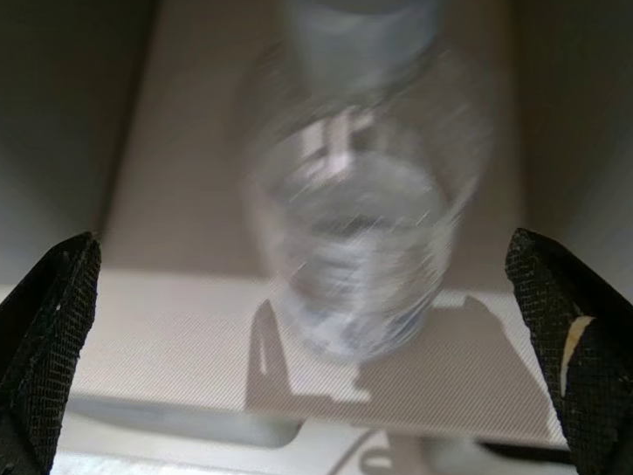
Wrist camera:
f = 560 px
Prompt: Depth to point (206, 234), please. (in inches)
Response: 11.3 inches

Prompt: Point (465, 255) closer than point (173, 10)? Write 1 for yes and 0 for no.
Response: 1

Prompt: What's the spatial distance between point (552, 1) and point (447, 335), in inches?
Response: 5.9 inches

Prompt: how far apart point (485, 380) and point (134, 309)
(in inches)
Response: 6.5 inches

Prompt: In this picture, how far from the camera is point (552, 1), in inches?
Response: 10.1 inches

Prompt: What depth does the camera see point (134, 309) at, in inches?
Response: 10.7 inches

